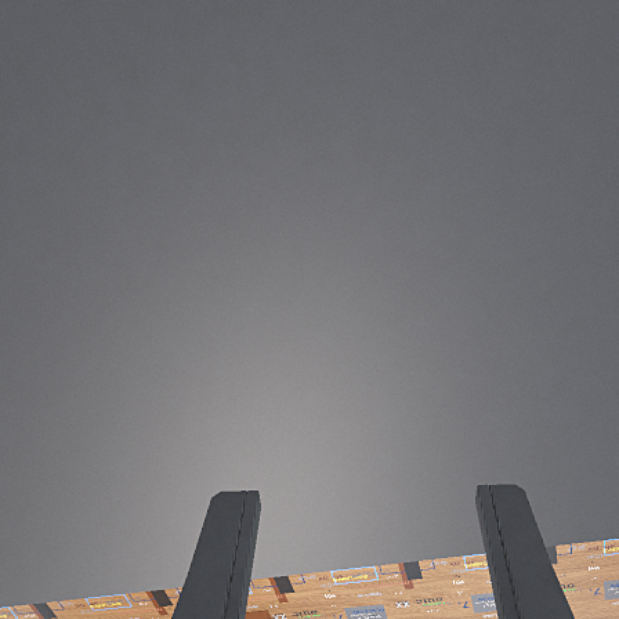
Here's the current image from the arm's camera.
Which of the two, the spot at pixel (43, 453) or the spot at pixel (543, 435), is closer to the fingers of the gripper? Tell me briefly.
Answer: Should be the spot at pixel (543, 435).
